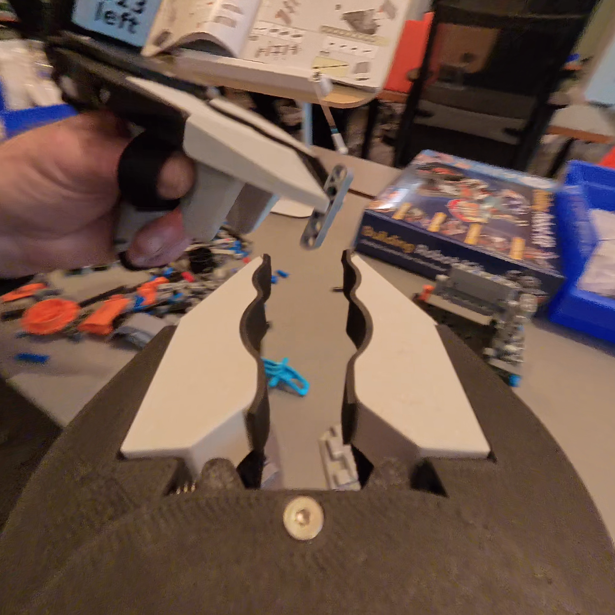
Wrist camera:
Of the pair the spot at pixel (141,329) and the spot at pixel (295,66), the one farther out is the spot at pixel (295,66).
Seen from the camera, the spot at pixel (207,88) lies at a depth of 18 cm.
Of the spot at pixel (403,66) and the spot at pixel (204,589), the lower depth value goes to the spot at pixel (204,589).
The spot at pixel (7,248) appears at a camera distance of 19 cm.
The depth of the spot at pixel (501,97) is 113 cm.
